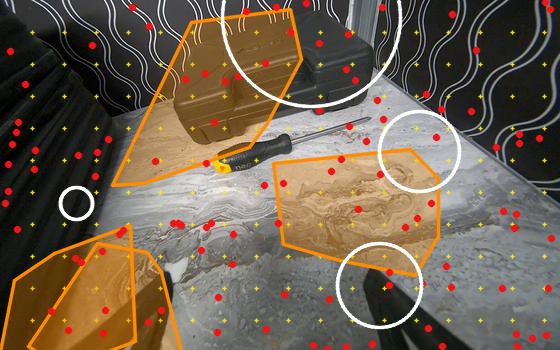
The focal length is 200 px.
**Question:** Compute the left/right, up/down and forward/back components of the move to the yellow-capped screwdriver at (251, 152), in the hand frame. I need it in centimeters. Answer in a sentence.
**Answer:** Travel 2.6 cm to the left, 1.2 cm up and 13.7 cm forward.

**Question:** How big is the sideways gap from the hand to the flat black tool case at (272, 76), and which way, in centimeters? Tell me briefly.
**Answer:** 0.4 cm to the left.

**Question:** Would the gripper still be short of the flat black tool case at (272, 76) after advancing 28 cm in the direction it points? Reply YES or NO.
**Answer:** NO

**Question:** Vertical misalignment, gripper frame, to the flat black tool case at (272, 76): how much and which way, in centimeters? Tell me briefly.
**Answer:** Approximately 8.0 cm up.

